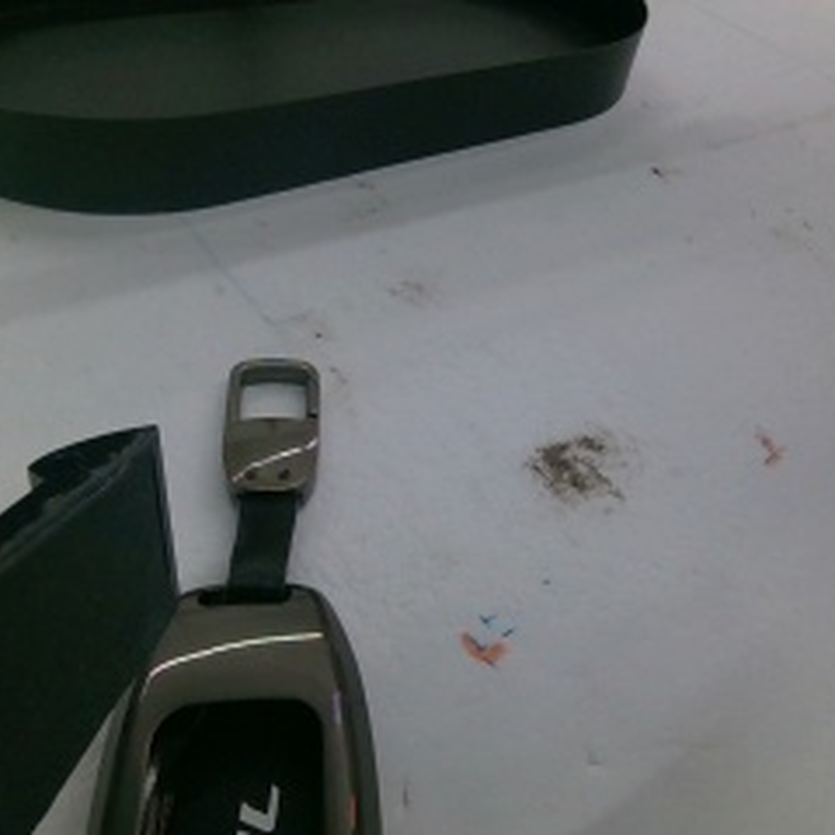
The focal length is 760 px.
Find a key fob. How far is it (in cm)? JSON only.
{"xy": [238, 756], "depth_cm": 12.0}
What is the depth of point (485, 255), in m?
0.24
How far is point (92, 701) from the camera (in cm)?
7.0
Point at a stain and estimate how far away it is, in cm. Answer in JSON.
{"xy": [572, 460], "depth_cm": 18.8}
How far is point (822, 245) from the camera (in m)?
0.28
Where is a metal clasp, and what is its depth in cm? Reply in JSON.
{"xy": [269, 450], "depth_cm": 16.6}
